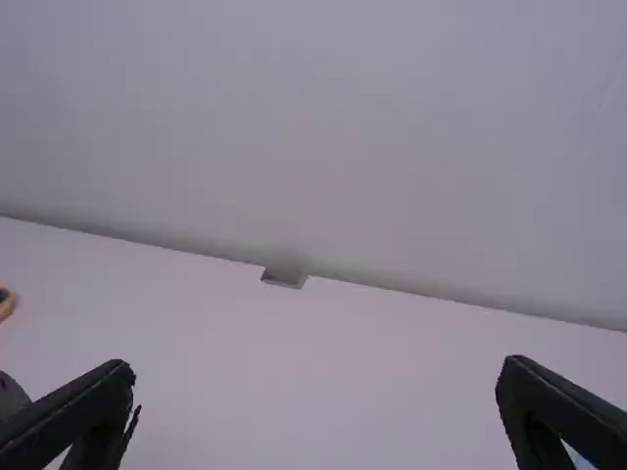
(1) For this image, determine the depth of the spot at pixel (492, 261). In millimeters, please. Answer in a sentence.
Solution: The range from the camera to the spot at pixel (492, 261) is 493 millimetres.
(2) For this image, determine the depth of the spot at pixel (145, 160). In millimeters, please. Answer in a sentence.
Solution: The range from the camera to the spot at pixel (145, 160) is 561 millimetres.
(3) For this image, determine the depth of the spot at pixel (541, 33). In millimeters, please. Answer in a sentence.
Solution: The range from the camera to the spot at pixel (541, 33) is 336 millimetres.
